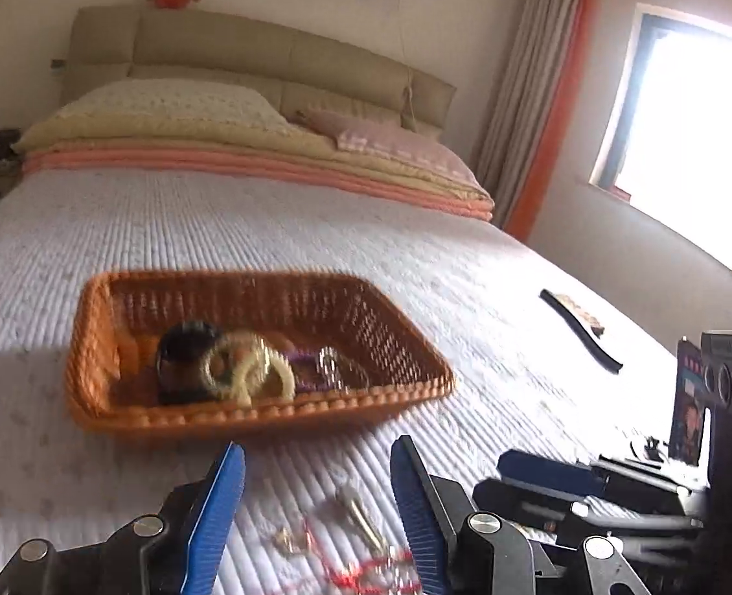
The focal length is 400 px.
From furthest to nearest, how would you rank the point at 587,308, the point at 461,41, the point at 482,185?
the point at 482,185, the point at 461,41, the point at 587,308

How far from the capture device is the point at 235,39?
137.2 cm

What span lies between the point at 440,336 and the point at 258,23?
5.288 feet

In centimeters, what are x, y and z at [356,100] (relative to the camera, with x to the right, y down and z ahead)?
(-2.1, -94.7, 175.5)

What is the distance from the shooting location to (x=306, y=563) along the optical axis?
0.198 m

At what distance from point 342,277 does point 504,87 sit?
7.671 ft

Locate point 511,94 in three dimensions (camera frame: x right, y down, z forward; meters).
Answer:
(0.912, -1.256, 2.114)

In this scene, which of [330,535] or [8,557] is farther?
[330,535]

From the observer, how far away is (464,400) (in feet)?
1.336

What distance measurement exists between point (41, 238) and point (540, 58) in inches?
97.27

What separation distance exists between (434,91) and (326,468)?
82.87 inches

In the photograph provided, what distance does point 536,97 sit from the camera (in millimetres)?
1930

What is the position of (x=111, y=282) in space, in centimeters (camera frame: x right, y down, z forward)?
(-21.9, -2.0, 29.7)

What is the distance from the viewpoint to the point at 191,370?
0.851 ft

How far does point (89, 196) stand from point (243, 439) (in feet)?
2.298

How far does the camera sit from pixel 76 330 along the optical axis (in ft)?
0.729

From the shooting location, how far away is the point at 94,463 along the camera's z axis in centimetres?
20.2

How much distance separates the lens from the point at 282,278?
38.9 cm

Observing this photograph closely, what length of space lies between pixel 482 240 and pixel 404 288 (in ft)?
2.468

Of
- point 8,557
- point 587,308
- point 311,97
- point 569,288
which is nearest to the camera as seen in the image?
point 8,557

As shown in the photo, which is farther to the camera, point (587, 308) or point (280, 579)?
point (587, 308)

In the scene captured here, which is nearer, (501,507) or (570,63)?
(501,507)

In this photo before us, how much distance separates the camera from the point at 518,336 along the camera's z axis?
62.3 centimetres
